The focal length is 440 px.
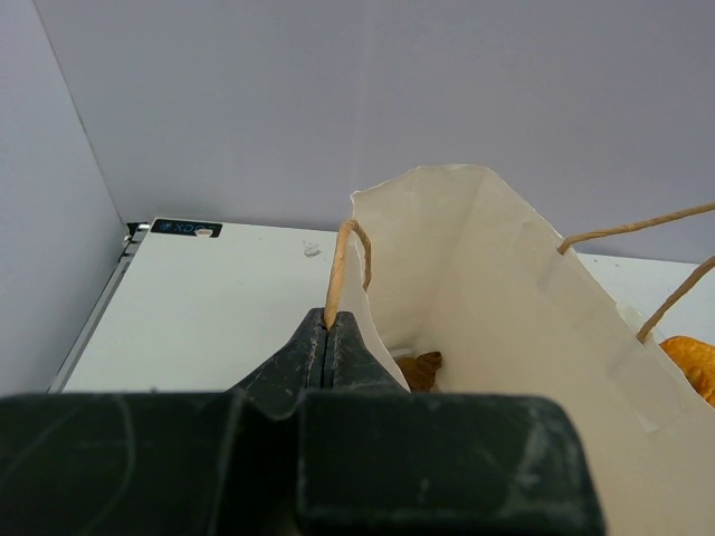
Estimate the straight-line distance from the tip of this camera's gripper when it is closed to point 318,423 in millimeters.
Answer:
115

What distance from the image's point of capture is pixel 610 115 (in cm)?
57.1

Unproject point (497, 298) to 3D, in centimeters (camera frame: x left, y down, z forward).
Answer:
(-12.3, 2.2, 36.4)

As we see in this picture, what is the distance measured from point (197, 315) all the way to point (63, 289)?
17.8cm

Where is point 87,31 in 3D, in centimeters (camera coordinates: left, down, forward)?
(31.2, -28.8, 51.9)

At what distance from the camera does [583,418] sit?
293 millimetres

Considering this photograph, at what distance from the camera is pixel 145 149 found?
0.636 meters

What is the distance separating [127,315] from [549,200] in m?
0.639

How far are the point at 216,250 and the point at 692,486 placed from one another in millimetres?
621

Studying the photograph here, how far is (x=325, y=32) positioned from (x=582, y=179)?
420 millimetres

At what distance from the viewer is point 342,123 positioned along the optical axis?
601 mm

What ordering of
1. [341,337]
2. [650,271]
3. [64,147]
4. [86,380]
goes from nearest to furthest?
[341,337] < [86,380] < [64,147] < [650,271]

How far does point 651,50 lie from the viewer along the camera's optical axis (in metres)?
0.512

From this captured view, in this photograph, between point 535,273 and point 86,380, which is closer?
point 535,273

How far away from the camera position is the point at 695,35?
49.9 centimetres

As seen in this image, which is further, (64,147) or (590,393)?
(64,147)

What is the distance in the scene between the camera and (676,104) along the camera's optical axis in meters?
0.556

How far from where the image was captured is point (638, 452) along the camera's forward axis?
0.254m

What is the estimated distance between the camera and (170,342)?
0.567m

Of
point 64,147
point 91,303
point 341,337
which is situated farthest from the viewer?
point 91,303

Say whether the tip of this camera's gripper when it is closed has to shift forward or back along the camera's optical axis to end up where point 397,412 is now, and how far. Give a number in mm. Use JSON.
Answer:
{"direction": "back", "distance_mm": 115}

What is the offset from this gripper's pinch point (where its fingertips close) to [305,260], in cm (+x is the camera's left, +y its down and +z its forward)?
(6.2, -3.5, 53.7)

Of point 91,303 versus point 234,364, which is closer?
point 234,364

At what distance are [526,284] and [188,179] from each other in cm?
53.7

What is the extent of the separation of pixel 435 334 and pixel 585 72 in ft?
1.233

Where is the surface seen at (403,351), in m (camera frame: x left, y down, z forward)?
(-0.063, 0.090, 0.503)

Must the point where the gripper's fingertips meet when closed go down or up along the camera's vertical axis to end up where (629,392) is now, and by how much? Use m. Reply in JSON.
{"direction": "down", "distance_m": 0.055}
